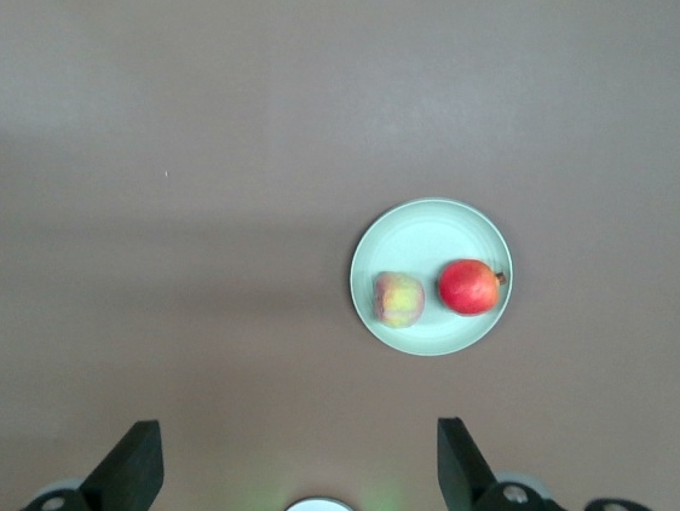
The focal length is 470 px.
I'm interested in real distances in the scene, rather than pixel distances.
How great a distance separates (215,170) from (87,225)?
0.699 feet

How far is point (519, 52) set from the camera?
610 millimetres

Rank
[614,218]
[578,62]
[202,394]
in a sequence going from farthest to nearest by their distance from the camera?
[202,394] → [614,218] → [578,62]

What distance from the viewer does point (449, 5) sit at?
1.973ft

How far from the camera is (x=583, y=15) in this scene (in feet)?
1.96

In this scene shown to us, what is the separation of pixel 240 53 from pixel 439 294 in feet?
1.38

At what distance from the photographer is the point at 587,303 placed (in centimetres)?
67.4

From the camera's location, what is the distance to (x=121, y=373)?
2.386 feet

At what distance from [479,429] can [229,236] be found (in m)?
0.48

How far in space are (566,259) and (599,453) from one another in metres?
0.32

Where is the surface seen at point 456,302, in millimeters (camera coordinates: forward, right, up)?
(606, 150, -60)

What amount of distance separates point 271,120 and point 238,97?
5.4 centimetres

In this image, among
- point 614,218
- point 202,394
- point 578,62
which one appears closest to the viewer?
point 578,62

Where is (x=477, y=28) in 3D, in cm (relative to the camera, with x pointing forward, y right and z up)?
(60.5, 17.7, 29.3)

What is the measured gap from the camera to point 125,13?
2.030 ft

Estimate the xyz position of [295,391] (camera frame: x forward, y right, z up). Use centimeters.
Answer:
(72.1, -6.8, -21.0)

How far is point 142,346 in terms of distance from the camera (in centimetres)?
71.6

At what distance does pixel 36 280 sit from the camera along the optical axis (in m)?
0.70

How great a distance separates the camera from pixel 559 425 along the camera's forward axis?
28.11 inches

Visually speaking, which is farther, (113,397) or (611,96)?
(113,397)

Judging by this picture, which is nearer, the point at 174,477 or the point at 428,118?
the point at 428,118

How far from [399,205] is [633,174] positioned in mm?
316

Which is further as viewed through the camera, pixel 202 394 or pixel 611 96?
pixel 202 394
